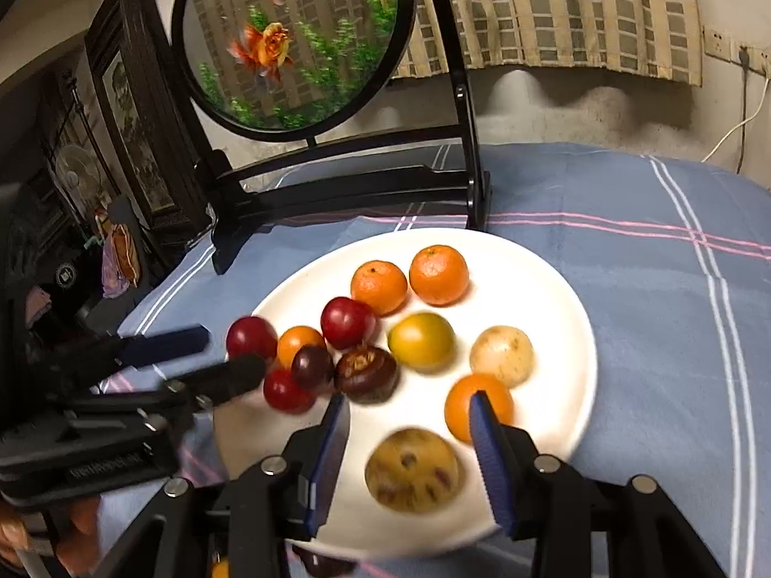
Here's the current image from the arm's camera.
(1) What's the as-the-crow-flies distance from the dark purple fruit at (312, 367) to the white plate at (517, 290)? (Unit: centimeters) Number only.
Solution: 15.0
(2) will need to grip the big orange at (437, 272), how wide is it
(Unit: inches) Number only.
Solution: 1.7
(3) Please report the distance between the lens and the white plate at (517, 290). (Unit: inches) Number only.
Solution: 9.2
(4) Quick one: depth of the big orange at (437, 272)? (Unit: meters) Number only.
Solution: 0.242
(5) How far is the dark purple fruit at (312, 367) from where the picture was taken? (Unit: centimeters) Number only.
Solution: 19.7
